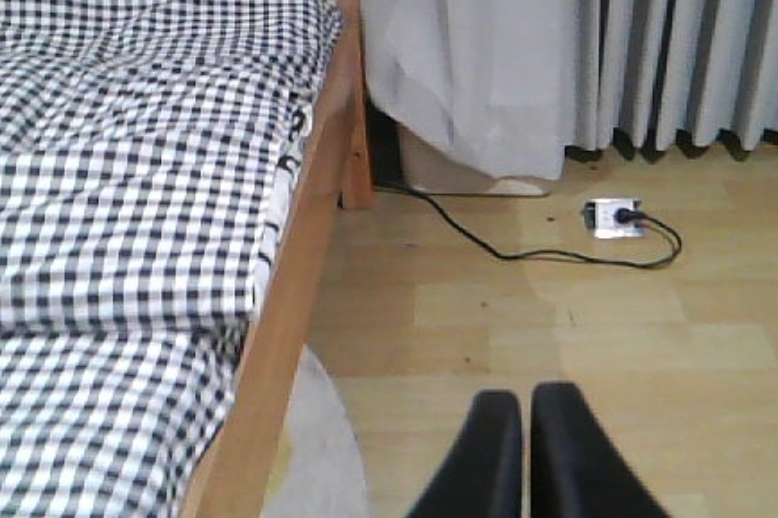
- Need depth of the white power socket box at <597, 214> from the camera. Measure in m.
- The depth of the white power socket box at <597, 214> is 1.903 meters.
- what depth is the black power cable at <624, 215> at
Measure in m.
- From where the picture was taken, the black power cable at <624, 215> is about 1.897 meters away.
